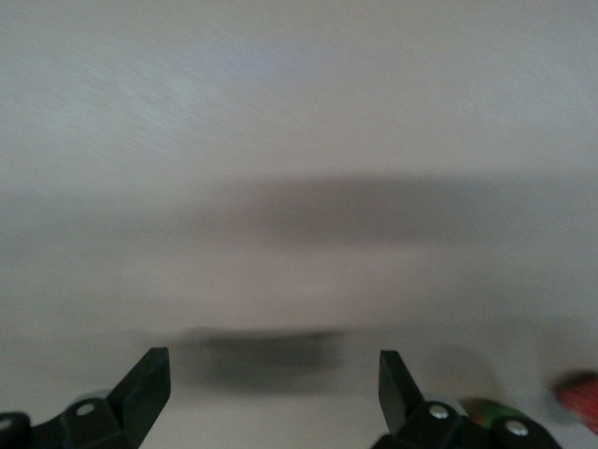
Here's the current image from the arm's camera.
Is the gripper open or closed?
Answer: The gripper is open.
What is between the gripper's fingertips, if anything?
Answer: Nothing
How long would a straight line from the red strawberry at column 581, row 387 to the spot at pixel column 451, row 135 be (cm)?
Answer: I get 13.8 cm.
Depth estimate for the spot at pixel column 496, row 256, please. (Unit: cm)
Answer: Roughly 16.5 cm.
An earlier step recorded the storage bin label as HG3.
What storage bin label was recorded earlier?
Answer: HG3
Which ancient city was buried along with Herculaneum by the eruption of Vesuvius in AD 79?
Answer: Pompeii
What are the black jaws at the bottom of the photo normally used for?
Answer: Grasping objects
